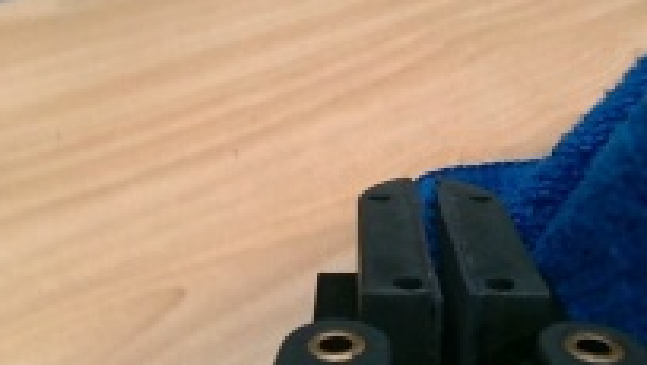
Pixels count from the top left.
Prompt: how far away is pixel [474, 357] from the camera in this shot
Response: 0.078 meters

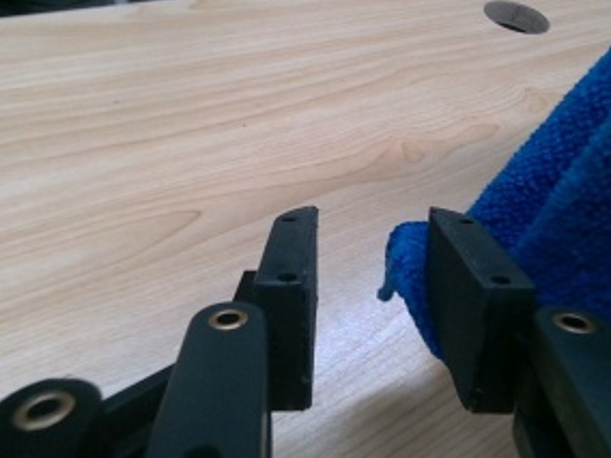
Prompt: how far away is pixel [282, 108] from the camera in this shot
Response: 0.237 meters

